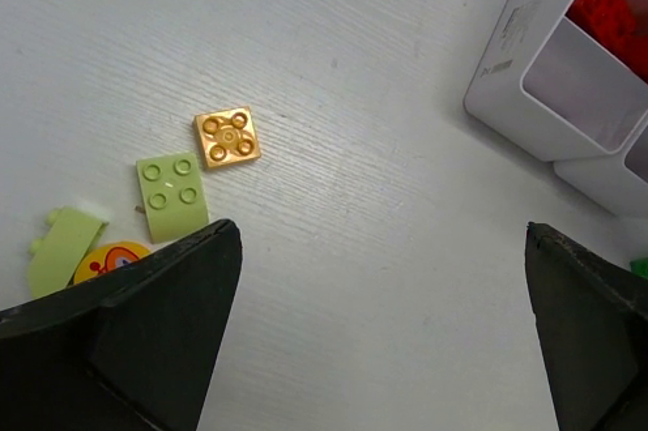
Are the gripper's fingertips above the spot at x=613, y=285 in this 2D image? Yes
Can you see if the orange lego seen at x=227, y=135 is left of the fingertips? Yes
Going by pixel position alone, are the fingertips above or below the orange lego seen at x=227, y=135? Below
